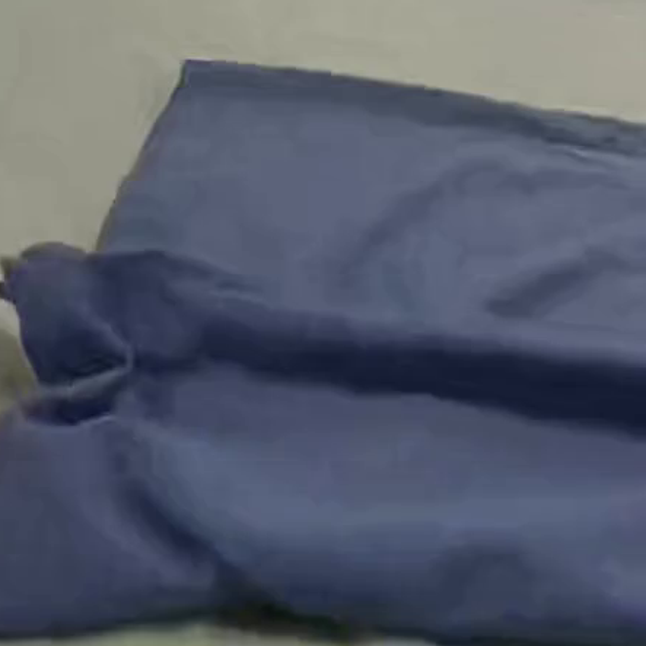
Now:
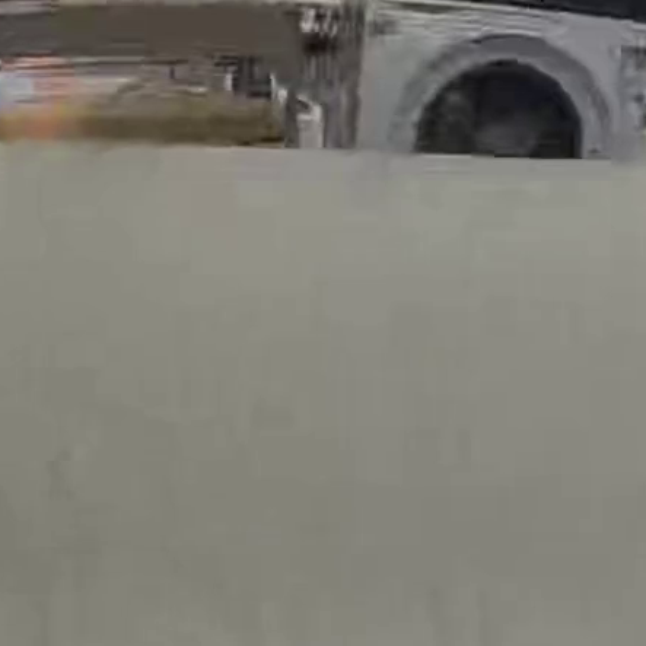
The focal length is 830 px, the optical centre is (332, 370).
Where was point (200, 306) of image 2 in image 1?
[298, 55]
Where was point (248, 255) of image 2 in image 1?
[343, 21]
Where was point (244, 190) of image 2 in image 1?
out of view
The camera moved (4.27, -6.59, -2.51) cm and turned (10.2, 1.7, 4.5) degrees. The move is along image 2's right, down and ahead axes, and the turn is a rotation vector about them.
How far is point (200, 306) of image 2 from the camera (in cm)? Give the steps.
In image 1: (298, 55)
Lens distortion: too large to triangulate
Estimated depth ~ 58.5 cm
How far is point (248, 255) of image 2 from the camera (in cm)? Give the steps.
In image 1: (343, 21)
Lens distortion: too large to triangulate
Estimated depth ~ 68.2 cm
